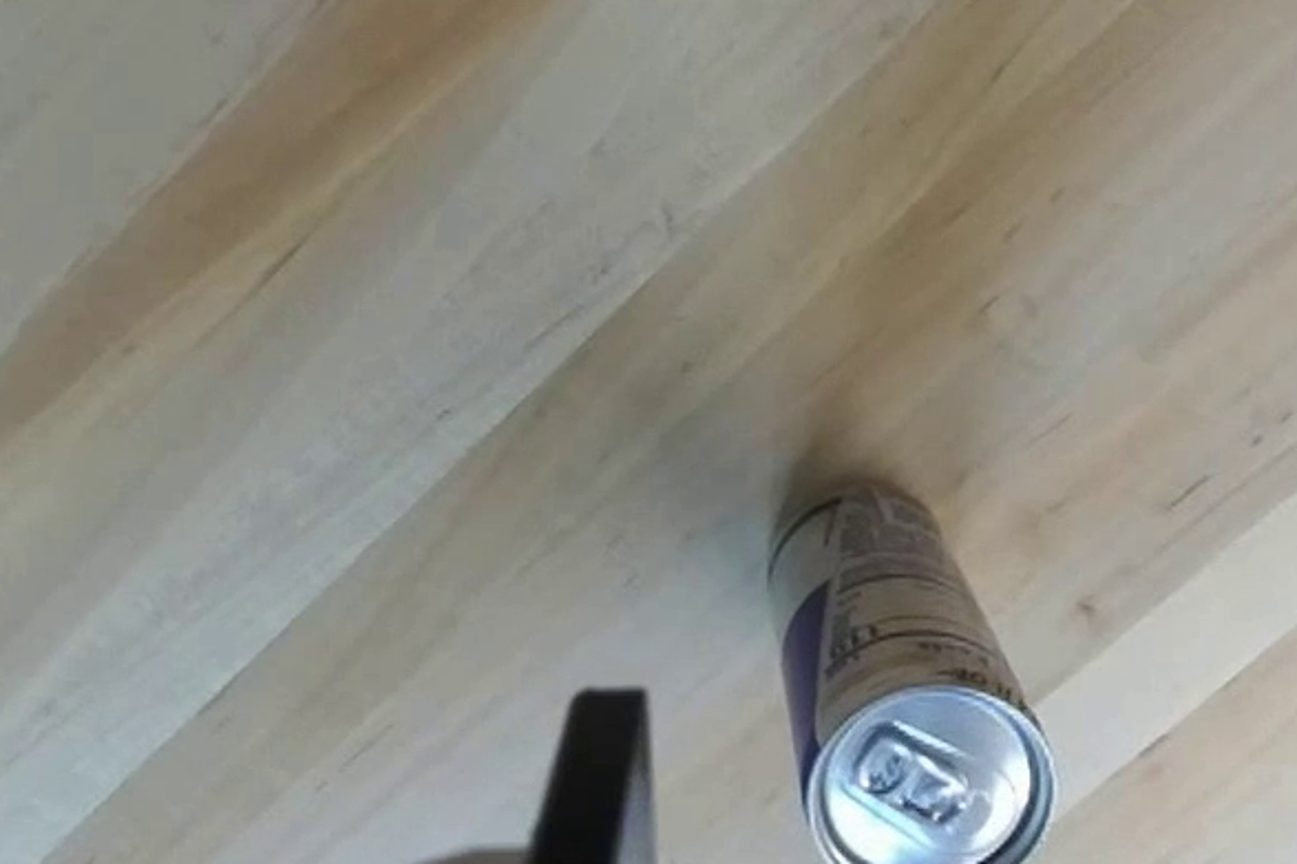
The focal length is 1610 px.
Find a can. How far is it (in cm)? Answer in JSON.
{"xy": [918, 708], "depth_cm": 32.6}
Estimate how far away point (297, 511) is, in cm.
44.0
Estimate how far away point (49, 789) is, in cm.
46.3
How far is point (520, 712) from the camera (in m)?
0.464
